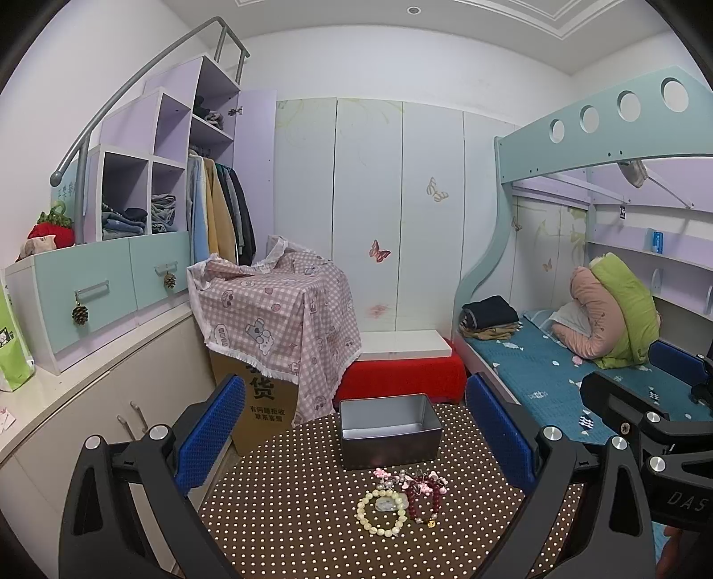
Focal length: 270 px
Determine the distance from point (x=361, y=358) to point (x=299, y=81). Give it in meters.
1.768m

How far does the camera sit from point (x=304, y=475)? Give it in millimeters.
338mm

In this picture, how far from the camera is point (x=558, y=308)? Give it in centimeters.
171.2cm

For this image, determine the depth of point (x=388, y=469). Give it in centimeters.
35.1cm

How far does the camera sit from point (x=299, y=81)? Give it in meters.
1.335m

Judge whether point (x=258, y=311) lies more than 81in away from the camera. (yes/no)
no

